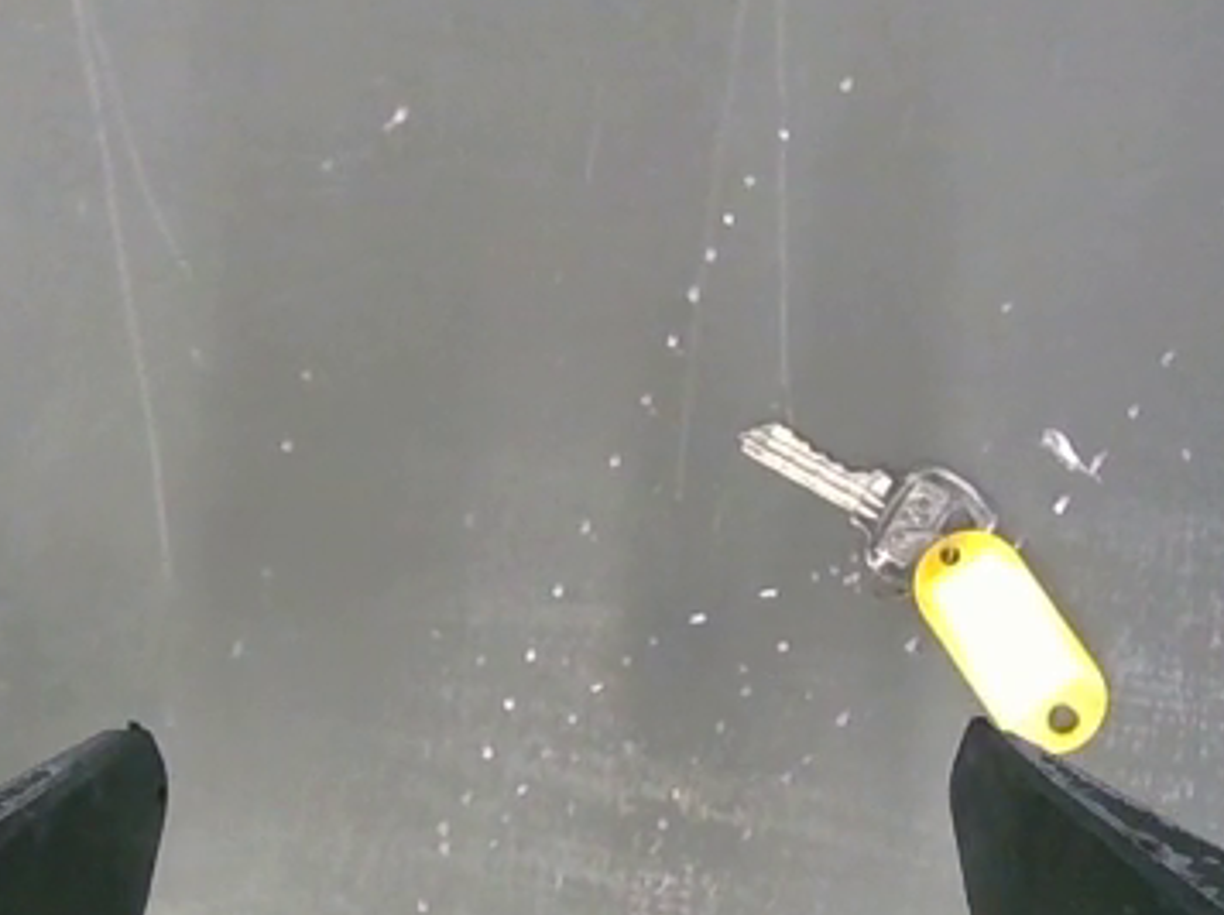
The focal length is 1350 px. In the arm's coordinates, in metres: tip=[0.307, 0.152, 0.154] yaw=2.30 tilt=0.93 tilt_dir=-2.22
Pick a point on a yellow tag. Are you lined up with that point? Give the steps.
Yellow tag: at (948, 563)
Spot straight below the gripper: (728, 690)
Gap right in the image ≈ 0.045 m
Gap up in the image ≈ 0.027 m
Image right, in the arm's axes = (cos(yaw), sin(yaw)) = (cos(2.30), sin(2.30)) = (-0.666, 0.746)
Image up, in the arm's axes = (-sin(yaw), cos(yaw)) = (-0.746, -0.666)
Move = gap right × image right + gap up × image up = 0.045 × (-0.666, 0.746) + 0.027 × (-0.746, -0.666) = (-0.050, 0.016) m
New position = tip + move = (0.307, 0.152) + (-0.050, 0.016) = (0.257, 0.168) m
Distance to move = √((-0.050)² + 0.016²) = 0.052 m
Lined up (within 0.02 m)? 0.052 ≥ 0.02, so no
